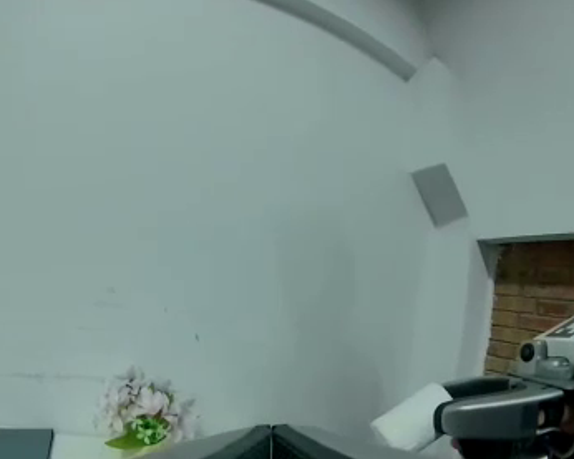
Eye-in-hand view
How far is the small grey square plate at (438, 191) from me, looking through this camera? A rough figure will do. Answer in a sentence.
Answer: The small grey square plate at (438, 191) sits 89 cm from the camera.
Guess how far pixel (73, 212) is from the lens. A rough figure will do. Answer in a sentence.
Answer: The camera is separated from pixel (73, 212) by 45 cm.
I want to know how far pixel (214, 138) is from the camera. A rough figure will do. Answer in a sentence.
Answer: Pixel (214, 138) lies at roughly 63 cm from the camera.
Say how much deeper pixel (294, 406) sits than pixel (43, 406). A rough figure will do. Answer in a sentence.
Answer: From the camera, pixel (294, 406) is more distant than pixel (43, 406) by 26 cm.
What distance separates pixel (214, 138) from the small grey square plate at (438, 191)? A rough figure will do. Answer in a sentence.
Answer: The vector from pixel (214, 138) to the small grey square plate at (438, 191) has a length of 78 cm.
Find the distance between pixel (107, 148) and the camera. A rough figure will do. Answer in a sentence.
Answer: The estimated depth of pixel (107, 148) from the camera is 51 cm.
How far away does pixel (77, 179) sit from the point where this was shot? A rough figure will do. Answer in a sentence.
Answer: In camera coordinates, pixel (77, 179) has a depth of 47 cm.
